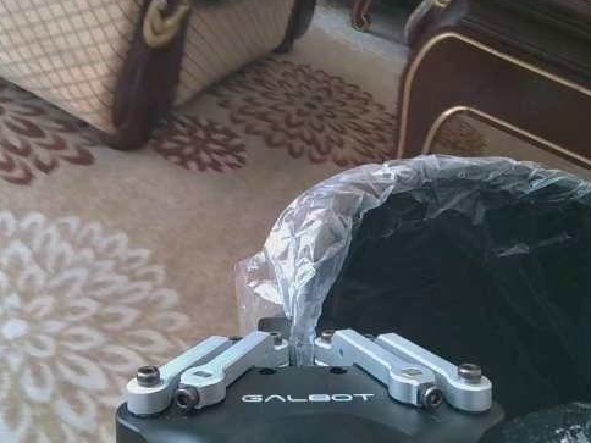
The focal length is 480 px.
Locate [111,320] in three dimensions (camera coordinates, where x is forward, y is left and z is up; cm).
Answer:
(64.9, 25.3, -13.6)

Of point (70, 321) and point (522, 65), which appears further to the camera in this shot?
point (522, 65)

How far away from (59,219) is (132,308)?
210 mm

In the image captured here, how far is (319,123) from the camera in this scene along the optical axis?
1284 millimetres

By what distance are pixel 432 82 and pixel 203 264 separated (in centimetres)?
47.5

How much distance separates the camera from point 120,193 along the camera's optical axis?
2.762 feet

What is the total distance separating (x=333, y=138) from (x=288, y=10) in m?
0.448

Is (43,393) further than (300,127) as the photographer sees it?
No

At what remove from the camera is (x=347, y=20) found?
2106mm

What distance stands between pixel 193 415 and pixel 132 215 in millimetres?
726

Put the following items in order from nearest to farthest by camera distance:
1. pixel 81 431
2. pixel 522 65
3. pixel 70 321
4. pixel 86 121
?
1. pixel 81 431
2. pixel 70 321
3. pixel 522 65
4. pixel 86 121

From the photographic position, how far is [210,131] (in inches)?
42.96

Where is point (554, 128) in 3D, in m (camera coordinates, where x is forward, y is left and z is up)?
(0.757, -0.397, 0.143)

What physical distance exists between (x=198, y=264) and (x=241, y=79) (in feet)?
2.377

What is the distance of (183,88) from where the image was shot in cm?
102.2

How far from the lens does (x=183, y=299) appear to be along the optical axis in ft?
2.347

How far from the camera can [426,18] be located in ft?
5.934

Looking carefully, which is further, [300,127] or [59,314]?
[300,127]

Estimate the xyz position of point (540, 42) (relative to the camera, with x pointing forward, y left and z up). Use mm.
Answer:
(698, -347, 255)

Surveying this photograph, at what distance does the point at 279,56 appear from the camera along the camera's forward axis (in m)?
1.548

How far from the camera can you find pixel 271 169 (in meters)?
1.054

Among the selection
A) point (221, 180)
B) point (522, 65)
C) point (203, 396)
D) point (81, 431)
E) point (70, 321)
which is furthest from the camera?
point (221, 180)

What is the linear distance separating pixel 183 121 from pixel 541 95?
0.716 m
